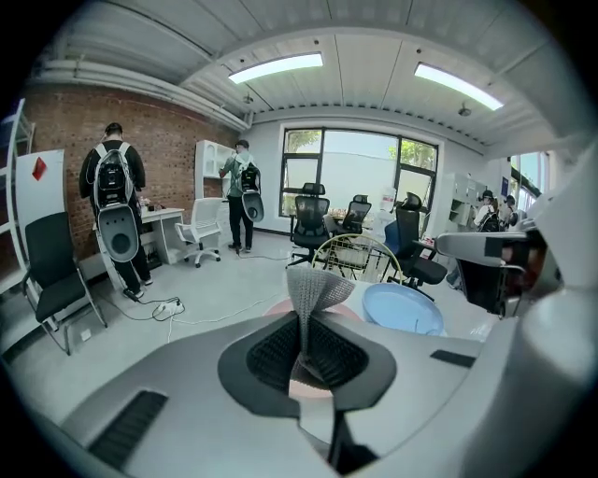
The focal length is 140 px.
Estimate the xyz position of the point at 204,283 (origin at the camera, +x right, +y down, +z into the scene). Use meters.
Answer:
(-1.072, 0.465, 1.354)

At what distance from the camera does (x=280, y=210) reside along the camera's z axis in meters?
3.378

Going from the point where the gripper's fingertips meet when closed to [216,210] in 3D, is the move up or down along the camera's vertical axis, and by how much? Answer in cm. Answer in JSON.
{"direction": "up", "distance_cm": 47.1}

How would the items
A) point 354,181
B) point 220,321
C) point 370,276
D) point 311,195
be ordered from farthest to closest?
point 354,181 > point 311,195 > point 370,276 > point 220,321

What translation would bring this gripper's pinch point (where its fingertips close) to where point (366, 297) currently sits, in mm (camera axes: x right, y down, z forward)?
(190, 116, 279)

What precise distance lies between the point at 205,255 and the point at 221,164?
182.3cm

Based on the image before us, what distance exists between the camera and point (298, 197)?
199.8 centimetres

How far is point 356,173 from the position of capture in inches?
106.60

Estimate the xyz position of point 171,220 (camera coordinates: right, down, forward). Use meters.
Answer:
(-1.801, -0.288, 1.551)

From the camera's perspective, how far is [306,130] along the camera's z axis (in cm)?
270.9

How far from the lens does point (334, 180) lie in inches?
113.59

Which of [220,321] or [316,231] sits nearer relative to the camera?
[220,321]

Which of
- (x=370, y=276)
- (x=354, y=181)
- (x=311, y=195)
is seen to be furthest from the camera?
(x=354, y=181)

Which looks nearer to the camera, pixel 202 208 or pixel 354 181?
pixel 202 208

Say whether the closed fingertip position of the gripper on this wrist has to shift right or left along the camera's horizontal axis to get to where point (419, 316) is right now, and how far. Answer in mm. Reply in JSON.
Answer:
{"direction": "right", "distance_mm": 343}

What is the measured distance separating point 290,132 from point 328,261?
10.531ft

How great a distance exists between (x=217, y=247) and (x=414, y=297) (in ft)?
8.560

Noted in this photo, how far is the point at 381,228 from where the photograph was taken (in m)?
2.325

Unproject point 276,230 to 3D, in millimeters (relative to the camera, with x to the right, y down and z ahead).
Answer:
(-599, -271, 3349)

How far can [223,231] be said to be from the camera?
7.844 ft

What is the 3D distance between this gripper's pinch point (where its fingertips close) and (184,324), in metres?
1.326

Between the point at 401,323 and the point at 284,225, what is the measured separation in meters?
3.103

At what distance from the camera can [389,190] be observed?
2.165m

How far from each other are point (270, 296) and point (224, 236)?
5.539 ft

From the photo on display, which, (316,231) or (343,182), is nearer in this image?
(316,231)

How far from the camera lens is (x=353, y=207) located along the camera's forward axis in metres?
2.566

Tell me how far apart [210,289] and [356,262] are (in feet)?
4.853
